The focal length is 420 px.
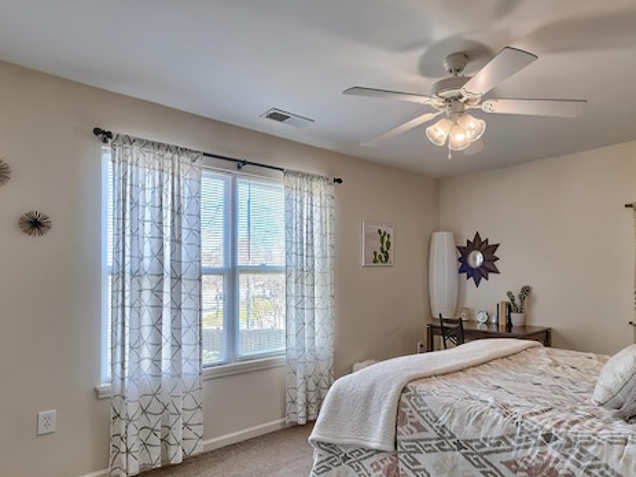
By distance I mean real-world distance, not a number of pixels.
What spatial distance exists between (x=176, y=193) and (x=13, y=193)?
2.79 ft

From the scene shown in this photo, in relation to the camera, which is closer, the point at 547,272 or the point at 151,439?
the point at 151,439

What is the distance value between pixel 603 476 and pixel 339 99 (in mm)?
2430

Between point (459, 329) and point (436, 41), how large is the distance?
246 cm

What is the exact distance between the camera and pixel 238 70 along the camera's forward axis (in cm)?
249

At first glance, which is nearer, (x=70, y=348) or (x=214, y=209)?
(x=70, y=348)

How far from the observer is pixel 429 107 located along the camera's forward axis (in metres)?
2.83

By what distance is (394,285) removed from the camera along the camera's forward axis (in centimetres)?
440

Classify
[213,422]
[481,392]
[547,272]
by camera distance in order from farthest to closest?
[547,272]
[213,422]
[481,392]

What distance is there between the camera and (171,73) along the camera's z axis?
2.56 meters

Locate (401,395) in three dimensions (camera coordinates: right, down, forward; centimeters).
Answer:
(35, 66, 168)

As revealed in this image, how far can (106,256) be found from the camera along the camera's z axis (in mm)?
2794

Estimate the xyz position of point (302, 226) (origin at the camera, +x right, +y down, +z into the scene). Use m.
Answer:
(-0.11, -0.10, 3.61)

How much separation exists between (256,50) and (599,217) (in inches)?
127

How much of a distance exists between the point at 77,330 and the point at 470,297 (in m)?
3.65

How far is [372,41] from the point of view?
2.08 metres

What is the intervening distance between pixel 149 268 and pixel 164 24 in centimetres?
146

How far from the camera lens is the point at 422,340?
463 centimetres

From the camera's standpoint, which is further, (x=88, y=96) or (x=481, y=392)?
(x=88, y=96)

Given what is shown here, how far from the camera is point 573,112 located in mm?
1982

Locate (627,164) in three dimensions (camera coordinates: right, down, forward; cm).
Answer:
(268, -64, 338)

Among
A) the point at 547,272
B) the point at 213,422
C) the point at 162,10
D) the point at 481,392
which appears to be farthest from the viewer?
the point at 547,272

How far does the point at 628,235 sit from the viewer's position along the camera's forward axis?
3.34 metres
